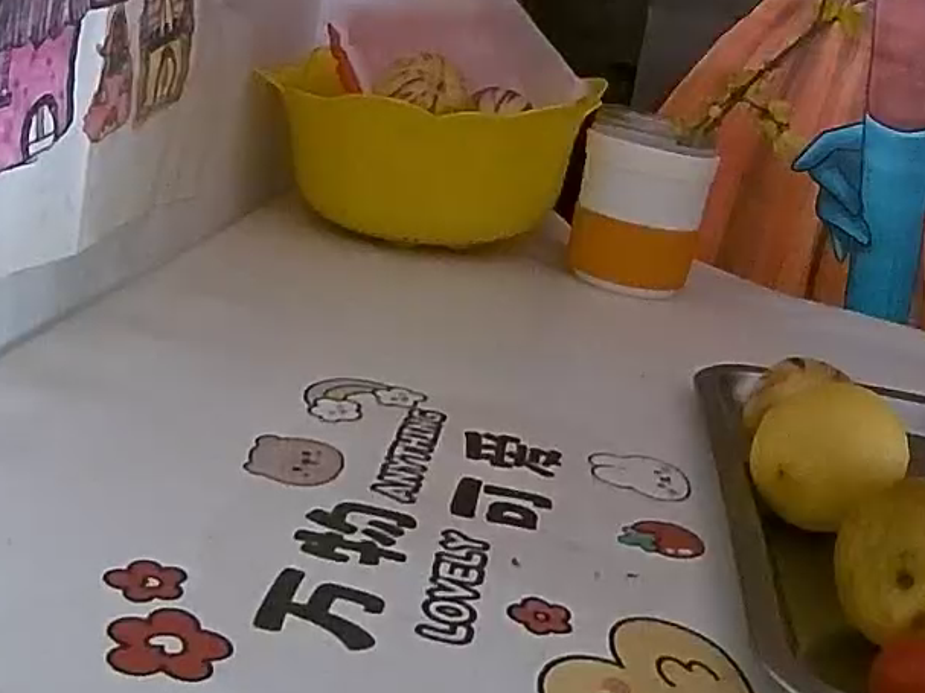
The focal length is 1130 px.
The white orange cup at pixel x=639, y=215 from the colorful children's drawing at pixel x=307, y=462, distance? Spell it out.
fourteen inches
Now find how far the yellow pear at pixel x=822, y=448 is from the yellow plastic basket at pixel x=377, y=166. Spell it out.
fourteen inches
